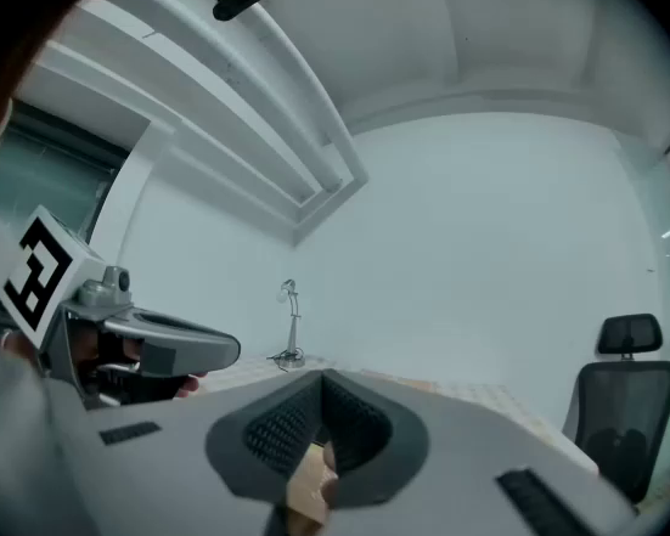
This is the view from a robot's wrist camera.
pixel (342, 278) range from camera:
103.8 cm.
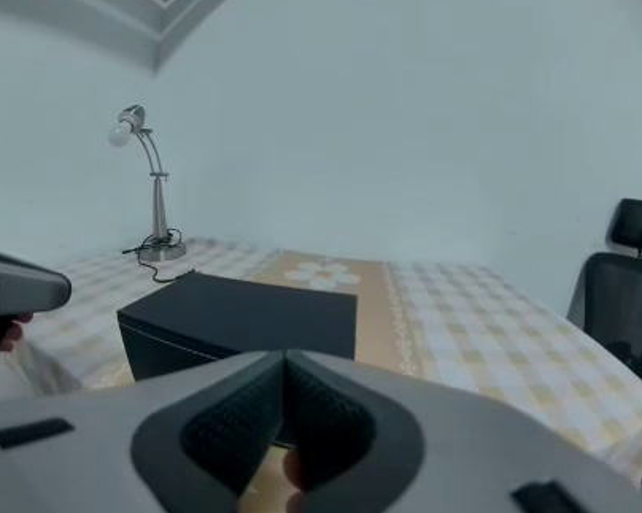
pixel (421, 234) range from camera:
69.5 cm.
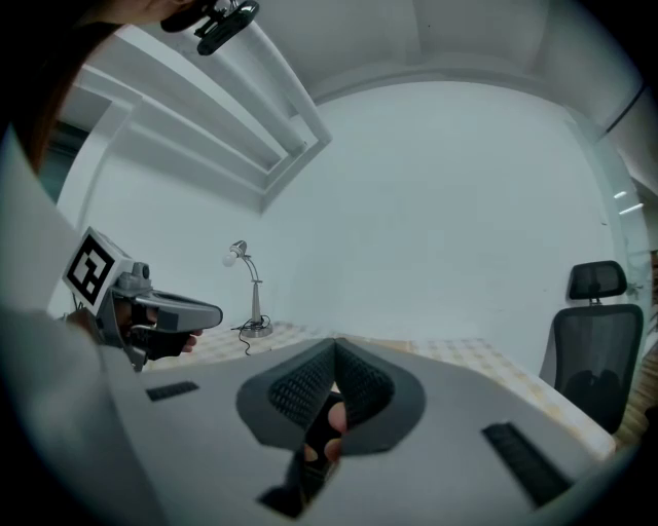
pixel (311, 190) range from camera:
85.4 cm.
